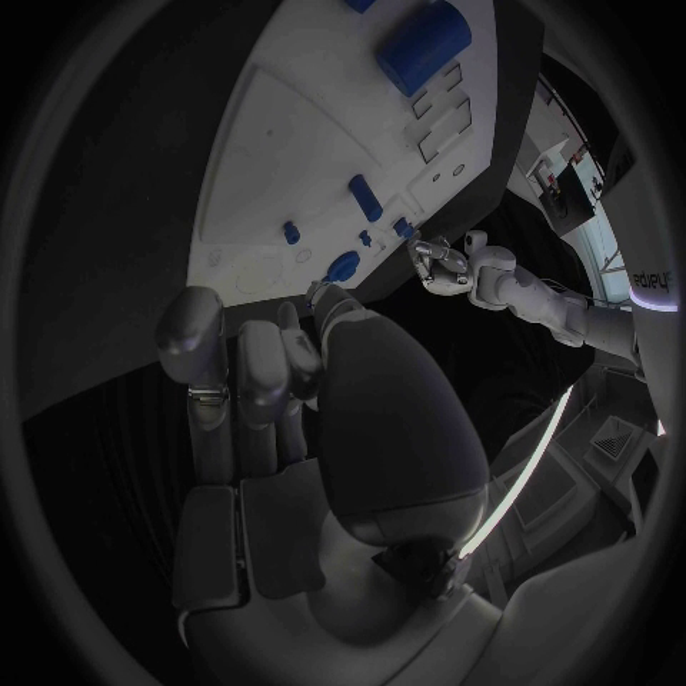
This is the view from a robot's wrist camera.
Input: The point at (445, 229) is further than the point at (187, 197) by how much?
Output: 0.36 meters
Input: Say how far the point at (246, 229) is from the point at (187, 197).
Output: 0.05 meters
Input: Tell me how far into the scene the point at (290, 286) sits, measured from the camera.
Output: 0.30 meters
